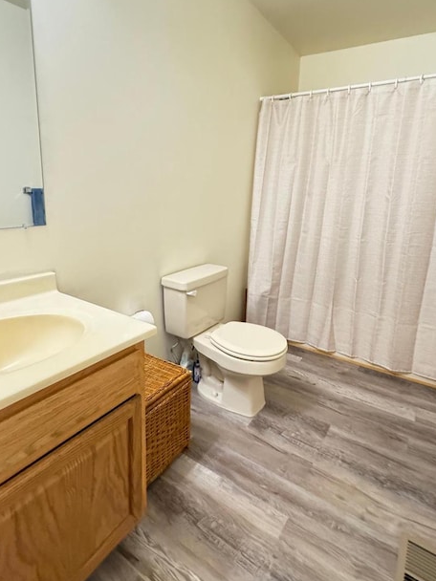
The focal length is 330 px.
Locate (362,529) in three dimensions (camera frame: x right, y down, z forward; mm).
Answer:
(533, 867, 1306)

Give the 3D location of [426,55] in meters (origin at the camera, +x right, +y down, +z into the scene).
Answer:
(1.51, -1.71, 2.20)

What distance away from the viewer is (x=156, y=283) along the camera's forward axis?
1768mm

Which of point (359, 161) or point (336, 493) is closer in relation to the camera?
point (336, 493)

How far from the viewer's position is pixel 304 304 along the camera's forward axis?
2482mm

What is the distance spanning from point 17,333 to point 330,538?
129 cm

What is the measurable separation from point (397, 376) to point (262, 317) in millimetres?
990

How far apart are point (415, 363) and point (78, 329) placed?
211cm

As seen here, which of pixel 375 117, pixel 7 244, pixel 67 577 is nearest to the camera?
pixel 67 577

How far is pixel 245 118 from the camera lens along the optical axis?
7.16 feet

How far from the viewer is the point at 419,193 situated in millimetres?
1939

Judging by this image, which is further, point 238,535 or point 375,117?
point 375,117

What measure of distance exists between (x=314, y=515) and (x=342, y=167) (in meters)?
1.92

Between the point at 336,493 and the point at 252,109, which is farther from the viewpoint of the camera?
the point at 252,109

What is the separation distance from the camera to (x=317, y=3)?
73.5 inches

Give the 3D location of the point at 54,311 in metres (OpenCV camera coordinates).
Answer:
(-0.53, 0.06, 1.08)

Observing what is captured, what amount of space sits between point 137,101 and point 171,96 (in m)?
0.25

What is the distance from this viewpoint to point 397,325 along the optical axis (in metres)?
2.18

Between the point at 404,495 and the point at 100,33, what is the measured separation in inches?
87.8

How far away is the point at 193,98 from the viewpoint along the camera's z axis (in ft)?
5.57

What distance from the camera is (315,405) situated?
1.97 meters

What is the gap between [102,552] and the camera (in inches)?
40.9

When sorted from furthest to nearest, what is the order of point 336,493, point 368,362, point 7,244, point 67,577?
point 368,362 > point 336,493 > point 7,244 > point 67,577
